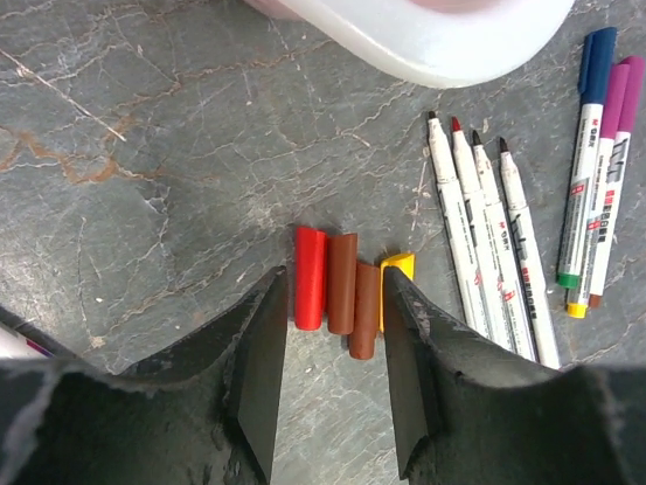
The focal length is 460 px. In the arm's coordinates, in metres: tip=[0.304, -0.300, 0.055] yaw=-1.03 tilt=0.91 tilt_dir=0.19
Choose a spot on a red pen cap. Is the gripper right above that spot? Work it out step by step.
Red pen cap: at (308, 238)
Going straight down, the gripper lands at: (300, 263)
Gap right in the picture ≈ 0.004 m
Gap up in the picture ≈ 0.009 m
Picture right, in the arm's axes = (cos(yaw), sin(yaw)) = (cos(-1.03), sin(-1.03)) = (0.515, -0.857)
Picture up, in the arm's axes = (-sin(yaw), cos(yaw)) = (0.857, 0.515)
Move = gap right × picture right + gap up × picture up = 0.004 × (0.515, -0.857) + 0.009 × (0.857, 0.515) = (0.010, 0.001) m
New position = tip + move = (0.304, -0.300) + (0.010, 0.001) = (0.314, -0.299) m
Length of the move = √(0.010² + 0.001²) = 0.010 m
Lined up (within 0.02 m)? 0.010 < 0.02, so yes
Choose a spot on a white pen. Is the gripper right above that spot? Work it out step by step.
White pen: at (519, 215)
Going straight down, the gripper lands at: (300, 263)
Gap right in the picture ≈ 0.119 m
Gap up in the picture ≈ 0.016 m
Picture right, in the arm's axes = (cos(yaw), sin(yaw)) = (cos(-1.03), sin(-1.03)) = (0.515, -0.857)
Picture up, in the arm's axes = (-sin(yaw), cos(yaw)) = (0.857, 0.515)
Move = gap right × picture right + gap up × picture up = 0.119 × (0.515, -0.857) + 0.016 × (0.857, 0.515) = (0.075, -0.094) m
New position = tip + move = (0.304, -0.300) + (0.075, -0.094) = (0.379, -0.394) m
Length of the move = √(0.075² + (-0.094)²) = 0.120 m
Lined up (within 0.02 m)? 0.120 ≥ 0.02, so no
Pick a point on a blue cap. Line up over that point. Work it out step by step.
Blue cap: at (599, 42)
Going straight down, the gripper lands at: (300, 263)
Gap right in the picture ≈ 0.167 m
Gap up in the picture ≈ 0.107 m
Picture right, in the arm's axes = (cos(yaw), sin(yaw)) = (cos(-1.03), sin(-1.03)) = (0.515, -0.857)
Picture up, in the arm's axes = (-sin(yaw), cos(yaw)) = (0.857, 0.515)
Move = gap right × picture right + gap up × picture up = 0.167 × (0.515, -0.857) + 0.107 × (0.857, 0.515) = (0.178, -0.088) m
New position = tip + move = (0.304, -0.300) + (0.178, -0.088) = (0.482, -0.388) m
Length of the move = √(0.178² + (-0.088)²) = 0.199 m
Lined up before the move (within 0.02 m)? 0.199 ≥ 0.02, so no
